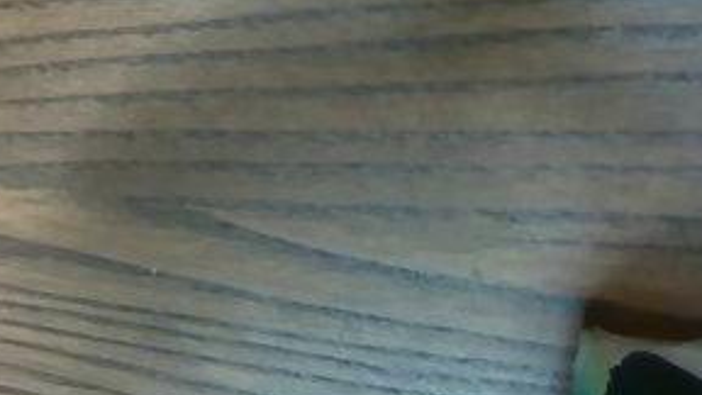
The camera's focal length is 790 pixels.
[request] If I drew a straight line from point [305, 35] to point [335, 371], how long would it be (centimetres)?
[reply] About 6.5 centimetres, straight-line.
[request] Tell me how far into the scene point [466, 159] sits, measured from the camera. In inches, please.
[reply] Depth: 5.6 inches.
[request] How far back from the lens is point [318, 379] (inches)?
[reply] The camera is 6.3 inches from point [318, 379].
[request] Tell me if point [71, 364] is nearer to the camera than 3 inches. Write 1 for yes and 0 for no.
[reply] 0
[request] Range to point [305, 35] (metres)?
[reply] 0.140 metres, roughly.
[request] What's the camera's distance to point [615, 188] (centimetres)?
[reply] About 14.0 centimetres.
